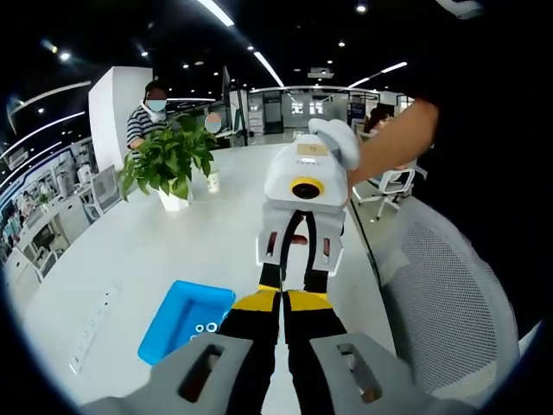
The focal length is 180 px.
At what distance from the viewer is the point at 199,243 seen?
1.471 ft

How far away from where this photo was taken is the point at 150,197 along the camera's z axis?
2.521ft

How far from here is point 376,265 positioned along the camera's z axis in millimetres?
345

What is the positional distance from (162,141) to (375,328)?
2.489 ft

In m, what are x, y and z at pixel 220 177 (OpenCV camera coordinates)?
(-0.307, -0.157, 0.909)

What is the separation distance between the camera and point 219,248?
0.43m

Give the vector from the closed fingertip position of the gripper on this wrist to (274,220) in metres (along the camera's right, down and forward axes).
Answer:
(-0.009, -0.046, 0.072)

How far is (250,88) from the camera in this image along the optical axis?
193.89 inches

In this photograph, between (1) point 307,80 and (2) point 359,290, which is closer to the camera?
(2) point 359,290

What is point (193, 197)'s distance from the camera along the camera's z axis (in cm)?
71.6

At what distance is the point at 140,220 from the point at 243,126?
62.27 inches

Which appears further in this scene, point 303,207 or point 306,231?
point 306,231

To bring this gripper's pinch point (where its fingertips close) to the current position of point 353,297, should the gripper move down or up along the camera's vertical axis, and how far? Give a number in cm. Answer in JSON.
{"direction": "down", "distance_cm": 10.4}

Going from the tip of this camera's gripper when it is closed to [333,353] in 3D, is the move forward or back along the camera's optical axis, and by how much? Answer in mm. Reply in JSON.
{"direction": "back", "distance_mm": 71}

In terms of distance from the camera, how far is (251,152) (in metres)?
1.40

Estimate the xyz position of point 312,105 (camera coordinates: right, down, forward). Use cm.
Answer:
(104.0, -326.7, 509.1)

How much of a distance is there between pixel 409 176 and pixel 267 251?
1.83 m

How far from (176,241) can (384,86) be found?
6915mm

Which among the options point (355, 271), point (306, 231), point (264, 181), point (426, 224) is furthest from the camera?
point (264, 181)

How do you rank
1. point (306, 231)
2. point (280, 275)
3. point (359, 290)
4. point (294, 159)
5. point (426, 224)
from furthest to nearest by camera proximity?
point (306, 231)
point (359, 290)
point (426, 224)
point (280, 275)
point (294, 159)

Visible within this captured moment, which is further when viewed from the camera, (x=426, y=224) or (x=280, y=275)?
(x=426, y=224)

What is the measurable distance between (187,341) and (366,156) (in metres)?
0.41

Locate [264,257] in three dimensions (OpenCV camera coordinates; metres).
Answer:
(-0.014, 0.048, 0.173)

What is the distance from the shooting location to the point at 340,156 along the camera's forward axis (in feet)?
0.50

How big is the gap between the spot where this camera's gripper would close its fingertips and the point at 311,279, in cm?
5.0

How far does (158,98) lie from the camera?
102.7 cm

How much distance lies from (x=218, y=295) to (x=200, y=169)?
0.44 meters
